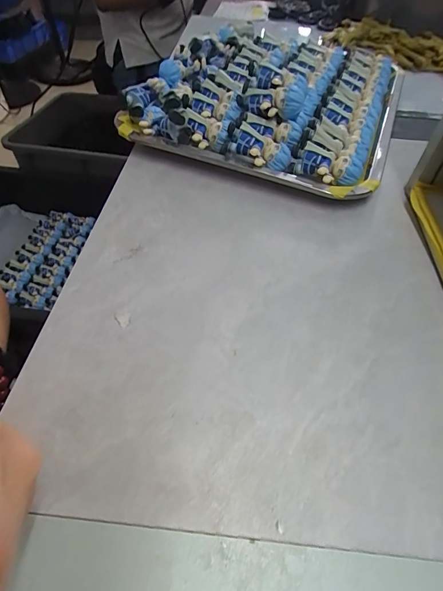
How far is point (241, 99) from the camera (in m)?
0.365
